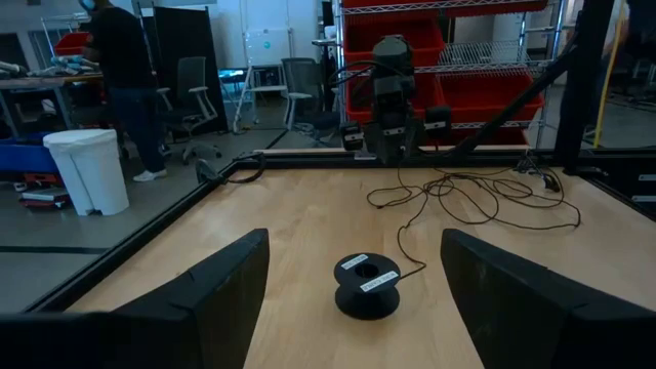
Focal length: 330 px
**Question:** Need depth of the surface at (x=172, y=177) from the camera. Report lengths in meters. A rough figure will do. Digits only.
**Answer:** 3.35

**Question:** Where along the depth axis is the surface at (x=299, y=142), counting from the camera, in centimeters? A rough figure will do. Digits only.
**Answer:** 375

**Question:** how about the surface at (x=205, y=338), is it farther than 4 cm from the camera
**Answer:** yes

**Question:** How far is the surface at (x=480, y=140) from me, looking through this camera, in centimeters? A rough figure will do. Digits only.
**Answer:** 72

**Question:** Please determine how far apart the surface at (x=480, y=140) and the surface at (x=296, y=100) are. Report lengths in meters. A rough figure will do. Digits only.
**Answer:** 2.95

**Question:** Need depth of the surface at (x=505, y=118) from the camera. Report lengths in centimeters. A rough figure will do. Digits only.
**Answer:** 72

